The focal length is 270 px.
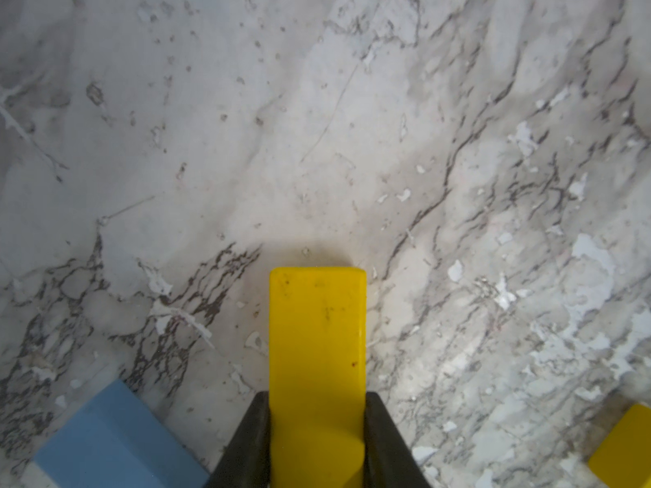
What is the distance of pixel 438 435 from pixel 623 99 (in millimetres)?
134

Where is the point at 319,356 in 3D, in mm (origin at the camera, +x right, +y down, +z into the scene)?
(-2, 29, 76)

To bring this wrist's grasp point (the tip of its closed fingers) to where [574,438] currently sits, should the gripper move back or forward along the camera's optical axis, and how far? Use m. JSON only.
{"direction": "forward", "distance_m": 0.017}

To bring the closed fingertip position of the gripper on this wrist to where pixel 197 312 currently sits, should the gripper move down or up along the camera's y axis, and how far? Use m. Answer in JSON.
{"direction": "up", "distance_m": 0.028}

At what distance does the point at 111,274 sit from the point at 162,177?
0.129ft

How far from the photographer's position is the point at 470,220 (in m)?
0.103

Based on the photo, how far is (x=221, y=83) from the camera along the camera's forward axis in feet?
0.312

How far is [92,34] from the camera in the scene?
92mm

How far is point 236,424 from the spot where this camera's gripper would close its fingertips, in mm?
35

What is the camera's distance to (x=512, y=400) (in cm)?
10.9

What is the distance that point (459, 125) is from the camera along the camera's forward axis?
10.1 centimetres

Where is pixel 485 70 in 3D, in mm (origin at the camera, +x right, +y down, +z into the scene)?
(56, -57, 100)

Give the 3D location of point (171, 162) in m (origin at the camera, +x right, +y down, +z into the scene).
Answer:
(-0.056, -0.027, 0.096)

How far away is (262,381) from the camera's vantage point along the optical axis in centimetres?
10.3

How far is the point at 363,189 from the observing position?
10.0 centimetres

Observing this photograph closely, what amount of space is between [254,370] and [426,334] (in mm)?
67

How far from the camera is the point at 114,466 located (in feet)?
0.280

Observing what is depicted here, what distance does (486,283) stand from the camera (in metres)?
0.105

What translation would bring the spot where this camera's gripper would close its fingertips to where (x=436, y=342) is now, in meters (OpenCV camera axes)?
(0.047, -0.017, 0.012)

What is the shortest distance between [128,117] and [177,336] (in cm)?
7.7

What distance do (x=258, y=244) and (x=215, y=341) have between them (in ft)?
0.127

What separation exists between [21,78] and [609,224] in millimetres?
217
